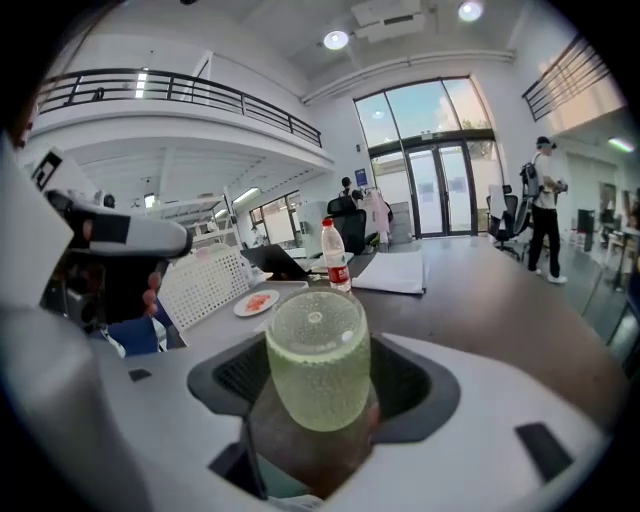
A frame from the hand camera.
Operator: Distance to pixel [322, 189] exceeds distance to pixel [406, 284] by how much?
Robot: 3.7 m
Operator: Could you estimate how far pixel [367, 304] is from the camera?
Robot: 0.4 m
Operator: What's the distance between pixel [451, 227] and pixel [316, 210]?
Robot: 3.5 m
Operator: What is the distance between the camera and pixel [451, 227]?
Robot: 3.1 m
